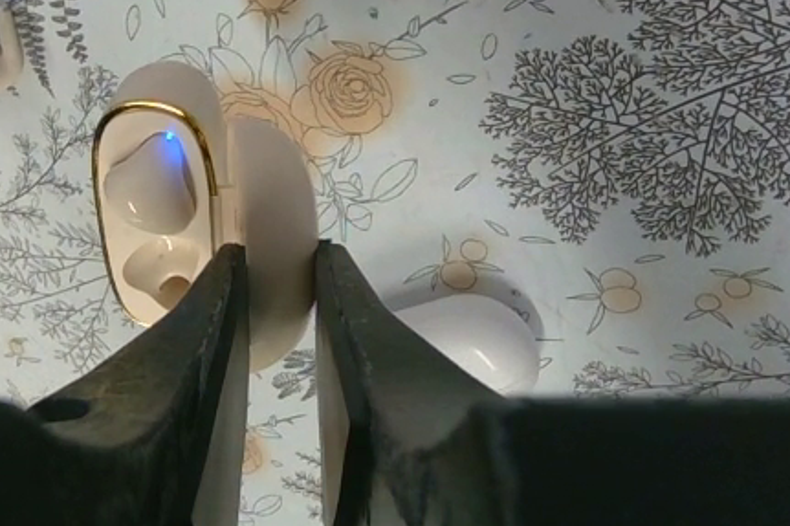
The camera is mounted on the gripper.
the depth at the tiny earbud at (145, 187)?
Maybe 142 millimetres.
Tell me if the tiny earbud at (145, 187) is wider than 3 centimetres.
no
